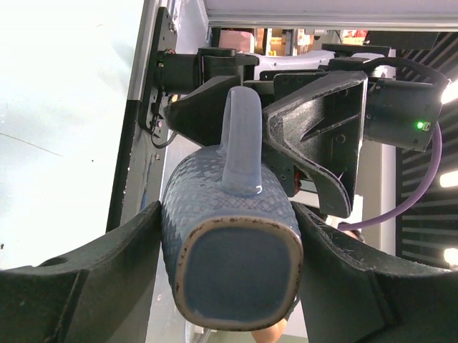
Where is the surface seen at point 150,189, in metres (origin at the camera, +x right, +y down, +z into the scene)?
(-0.131, 0.026, 0.451)

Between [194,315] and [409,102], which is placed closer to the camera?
[194,315]

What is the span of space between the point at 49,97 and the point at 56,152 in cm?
4.9

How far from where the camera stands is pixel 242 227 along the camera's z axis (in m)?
0.086

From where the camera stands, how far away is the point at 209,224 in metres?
0.084

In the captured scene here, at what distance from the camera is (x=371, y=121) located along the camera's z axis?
232mm

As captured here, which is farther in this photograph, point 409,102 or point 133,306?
point 409,102

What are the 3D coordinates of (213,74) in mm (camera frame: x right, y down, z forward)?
(-25, -140, 396)

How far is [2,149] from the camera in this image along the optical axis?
0.652ft

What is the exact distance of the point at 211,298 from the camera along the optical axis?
0.092 meters

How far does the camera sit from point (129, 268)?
0.300 feet

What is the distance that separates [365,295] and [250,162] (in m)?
0.053

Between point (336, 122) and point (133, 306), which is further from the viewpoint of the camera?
point (336, 122)

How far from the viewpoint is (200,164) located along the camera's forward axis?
120 mm

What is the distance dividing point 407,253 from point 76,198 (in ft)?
13.306

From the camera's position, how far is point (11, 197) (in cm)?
21.0

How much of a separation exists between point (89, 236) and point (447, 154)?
3.713 meters

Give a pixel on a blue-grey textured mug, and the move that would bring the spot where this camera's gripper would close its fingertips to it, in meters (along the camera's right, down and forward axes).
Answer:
[236,271], offset (0.004, 0.015, -0.058)
